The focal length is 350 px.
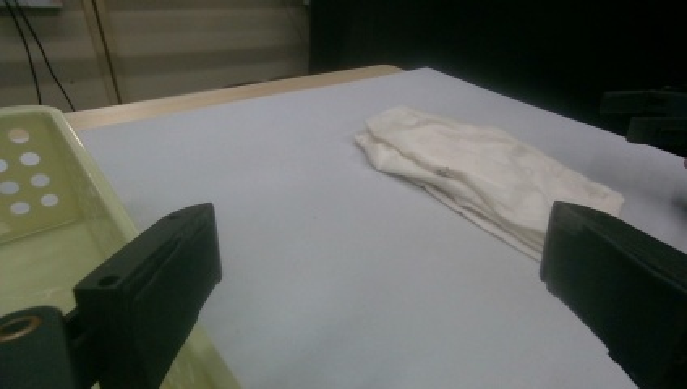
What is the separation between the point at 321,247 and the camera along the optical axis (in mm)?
264

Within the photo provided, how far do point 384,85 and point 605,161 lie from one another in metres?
0.335

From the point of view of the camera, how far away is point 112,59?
1263 millimetres

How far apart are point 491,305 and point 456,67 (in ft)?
2.645

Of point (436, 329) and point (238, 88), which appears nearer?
point (436, 329)

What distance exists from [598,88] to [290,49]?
1362mm

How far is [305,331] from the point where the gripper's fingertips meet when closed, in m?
0.121

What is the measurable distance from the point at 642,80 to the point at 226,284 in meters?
0.724

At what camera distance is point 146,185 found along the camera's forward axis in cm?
29.7

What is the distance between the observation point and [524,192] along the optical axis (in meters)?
0.315

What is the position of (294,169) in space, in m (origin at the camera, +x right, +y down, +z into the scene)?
(-0.049, -0.025, 0.346)

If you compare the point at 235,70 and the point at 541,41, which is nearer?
the point at 541,41

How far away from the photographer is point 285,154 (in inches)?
14.45

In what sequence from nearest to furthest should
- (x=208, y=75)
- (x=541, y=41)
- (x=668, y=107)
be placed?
(x=668, y=107)
(x=541, y=41)
(x=208, y=75)

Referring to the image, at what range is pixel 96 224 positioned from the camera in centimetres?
20.2

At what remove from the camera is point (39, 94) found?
118.5cm

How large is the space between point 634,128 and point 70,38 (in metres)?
1.515

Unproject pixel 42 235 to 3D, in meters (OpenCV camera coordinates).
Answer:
(-0.204, 0.028, 0.236)

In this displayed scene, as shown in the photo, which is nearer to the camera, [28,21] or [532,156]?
[532,156]

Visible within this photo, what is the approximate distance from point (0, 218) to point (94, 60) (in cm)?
130.4

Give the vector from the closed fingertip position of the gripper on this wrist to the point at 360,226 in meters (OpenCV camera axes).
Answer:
(0.004, 0.018, 0.175)

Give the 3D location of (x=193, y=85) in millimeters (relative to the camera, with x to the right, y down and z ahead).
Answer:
(-637, -466, 1486)

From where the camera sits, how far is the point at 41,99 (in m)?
1.193

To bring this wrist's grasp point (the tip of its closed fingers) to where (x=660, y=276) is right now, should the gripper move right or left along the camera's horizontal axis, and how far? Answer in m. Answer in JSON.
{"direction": "right", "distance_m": 0.046}

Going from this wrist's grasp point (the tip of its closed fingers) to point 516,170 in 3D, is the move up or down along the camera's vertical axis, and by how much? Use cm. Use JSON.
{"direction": "up", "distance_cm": 3.1}

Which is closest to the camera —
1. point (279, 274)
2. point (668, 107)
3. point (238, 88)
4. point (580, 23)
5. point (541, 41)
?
point (279, 274)

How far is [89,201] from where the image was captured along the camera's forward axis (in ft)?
0.621
